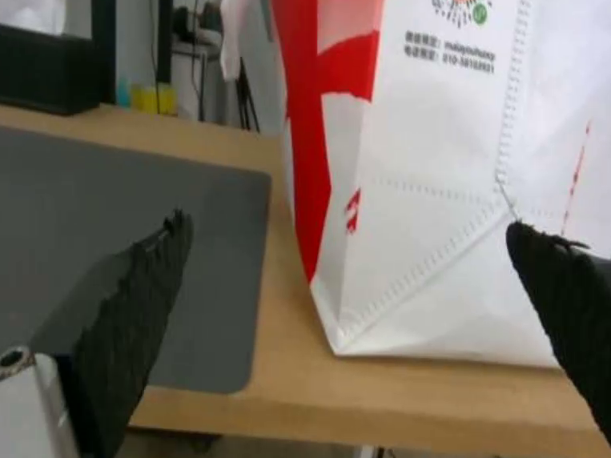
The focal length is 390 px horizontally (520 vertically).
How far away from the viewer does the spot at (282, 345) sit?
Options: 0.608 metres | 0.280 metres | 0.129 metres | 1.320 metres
0.280 metres
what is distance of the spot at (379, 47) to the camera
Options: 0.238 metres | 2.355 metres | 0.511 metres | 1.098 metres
0.238 metres
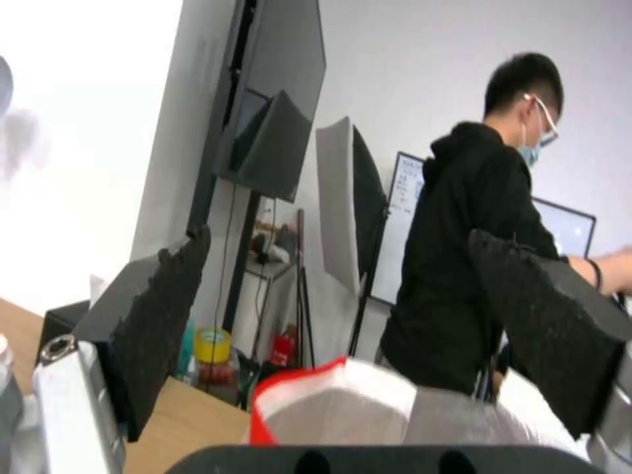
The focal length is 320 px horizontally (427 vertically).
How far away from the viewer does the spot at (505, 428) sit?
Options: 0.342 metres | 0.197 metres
0.342 metres
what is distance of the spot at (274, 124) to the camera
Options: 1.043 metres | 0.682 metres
1.043 metres
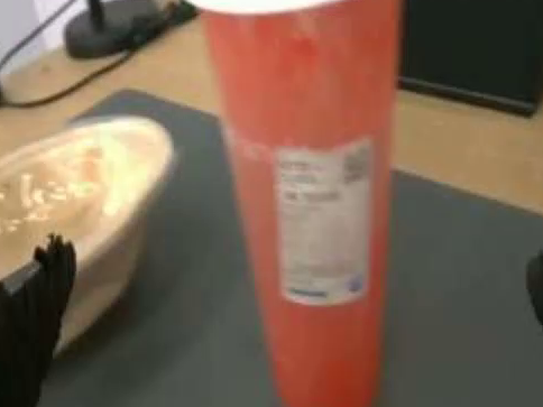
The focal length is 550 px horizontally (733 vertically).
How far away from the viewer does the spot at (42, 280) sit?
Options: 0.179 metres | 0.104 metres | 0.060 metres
0.104 metres
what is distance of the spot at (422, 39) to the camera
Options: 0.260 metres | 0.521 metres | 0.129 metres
0.521 metres
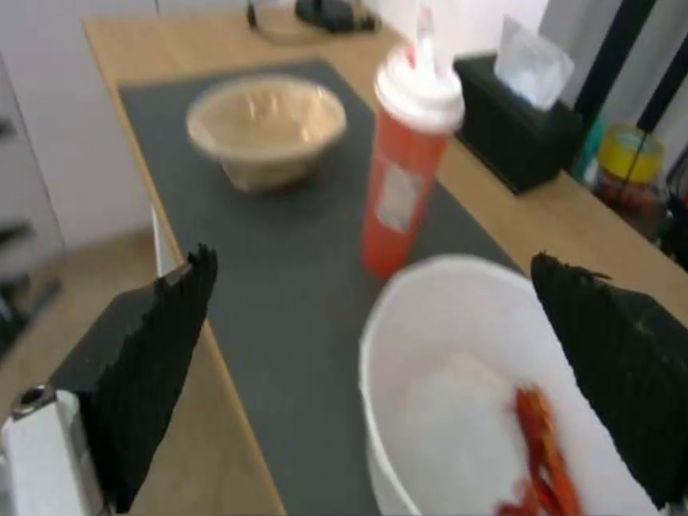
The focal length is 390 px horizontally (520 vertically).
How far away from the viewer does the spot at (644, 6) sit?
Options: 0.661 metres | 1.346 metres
0.661 metres
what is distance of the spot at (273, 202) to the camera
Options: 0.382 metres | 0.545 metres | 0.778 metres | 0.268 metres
0.545 metres
